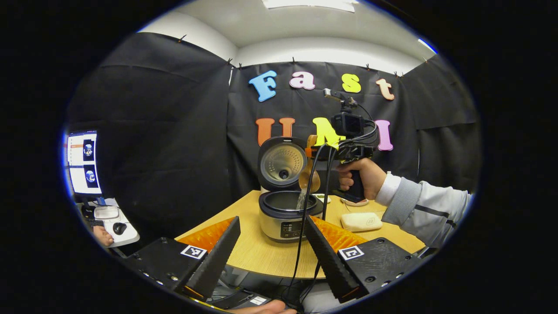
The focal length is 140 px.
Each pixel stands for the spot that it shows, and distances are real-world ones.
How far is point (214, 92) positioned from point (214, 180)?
79.7cm

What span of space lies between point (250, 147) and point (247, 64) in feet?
3.319

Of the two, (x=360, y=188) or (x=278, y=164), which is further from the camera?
(x=278, y=164)

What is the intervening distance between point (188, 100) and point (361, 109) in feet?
4.335

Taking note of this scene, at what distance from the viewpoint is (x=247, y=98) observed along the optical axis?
3.516 feet

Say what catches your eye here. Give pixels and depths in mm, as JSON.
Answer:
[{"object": "open rice cooker", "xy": [285, 213], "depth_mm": 386}]

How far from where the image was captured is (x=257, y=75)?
105.7cm

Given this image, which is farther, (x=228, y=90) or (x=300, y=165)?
(x=228, y=90)

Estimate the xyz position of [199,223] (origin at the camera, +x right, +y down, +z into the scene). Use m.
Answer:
(-0.578, 0.539, 0.806)

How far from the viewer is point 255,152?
1058 millimetres

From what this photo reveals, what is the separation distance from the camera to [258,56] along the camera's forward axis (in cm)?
108.9

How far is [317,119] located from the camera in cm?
99.8

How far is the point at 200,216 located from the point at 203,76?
1.217 metres

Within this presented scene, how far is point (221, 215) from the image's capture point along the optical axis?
22.09 inches

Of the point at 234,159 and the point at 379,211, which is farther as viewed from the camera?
the point at 234,159

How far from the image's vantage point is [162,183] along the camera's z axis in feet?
2.000

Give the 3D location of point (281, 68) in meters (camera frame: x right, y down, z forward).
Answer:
(0.034, -0.947, 1.026)

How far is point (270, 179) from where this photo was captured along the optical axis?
56.8 centimetres
